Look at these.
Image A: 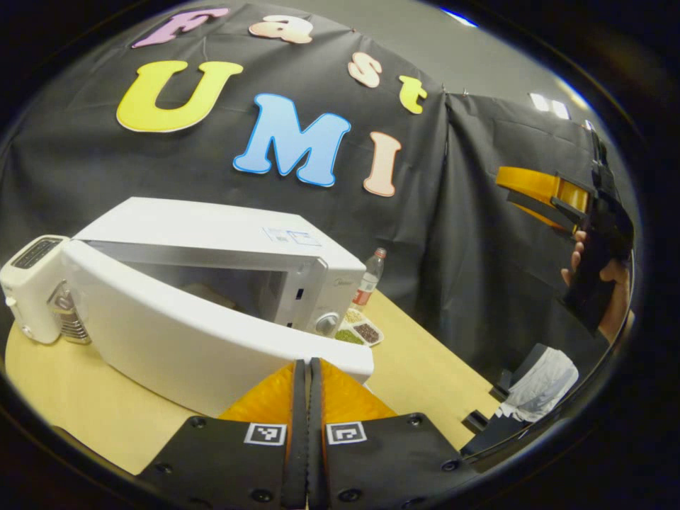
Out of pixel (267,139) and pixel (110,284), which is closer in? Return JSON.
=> {"estimate": "pixel (110,284)"}
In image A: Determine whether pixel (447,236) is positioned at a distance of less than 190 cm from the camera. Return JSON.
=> {"estimate": true}
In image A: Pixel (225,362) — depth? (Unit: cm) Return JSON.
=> {"estimate_cm": 12.7}
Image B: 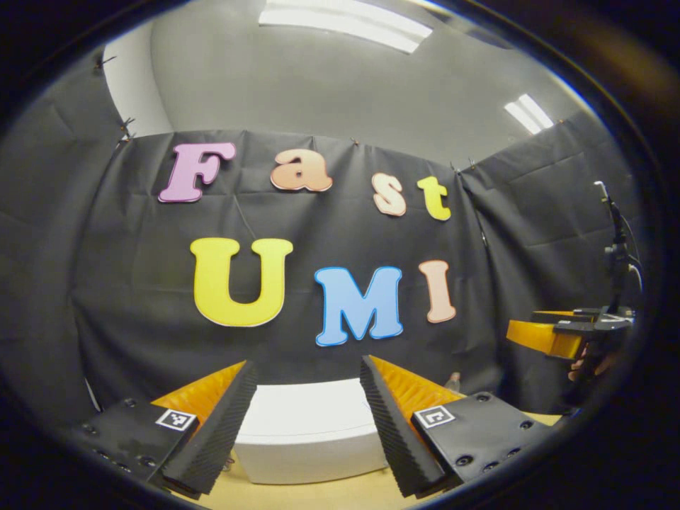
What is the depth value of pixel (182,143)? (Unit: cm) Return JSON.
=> {"estimate_cm": 73.0}
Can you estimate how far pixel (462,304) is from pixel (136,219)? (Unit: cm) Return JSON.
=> {"estimate_cm": 148.5}
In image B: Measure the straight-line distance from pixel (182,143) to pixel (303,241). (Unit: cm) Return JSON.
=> {"estimate_cm": 78.0}
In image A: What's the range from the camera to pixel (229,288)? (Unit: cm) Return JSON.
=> {"estimate_cm": 46.6}
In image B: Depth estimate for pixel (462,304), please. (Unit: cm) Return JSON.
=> {"estimate_cm": 98.7}
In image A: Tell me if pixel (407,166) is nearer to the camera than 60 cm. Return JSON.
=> {"estimate": false}
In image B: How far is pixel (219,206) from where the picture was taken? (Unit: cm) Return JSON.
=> {"estimate_cm": 74.0}
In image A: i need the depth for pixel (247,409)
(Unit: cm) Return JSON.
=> {"estimate_cm": 7.3}
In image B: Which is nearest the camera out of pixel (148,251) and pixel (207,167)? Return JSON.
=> {"estimate": "pixel (148,251)"}
